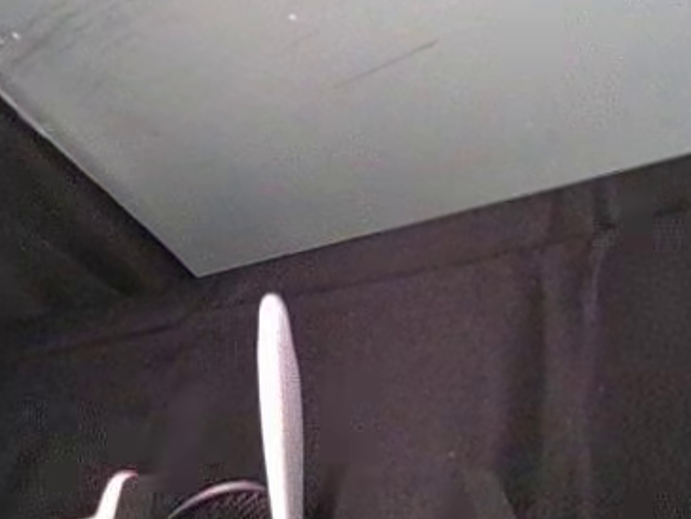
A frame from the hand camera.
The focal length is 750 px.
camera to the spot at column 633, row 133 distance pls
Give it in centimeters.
76.2 cm.

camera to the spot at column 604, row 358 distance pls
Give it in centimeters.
33.7 cm.

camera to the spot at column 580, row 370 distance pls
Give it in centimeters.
33.9 cm.

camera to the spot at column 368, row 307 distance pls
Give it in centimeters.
43.9 cm.

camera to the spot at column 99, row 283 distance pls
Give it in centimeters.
104.5 cm.

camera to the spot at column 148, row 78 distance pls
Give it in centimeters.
84.3 cm.

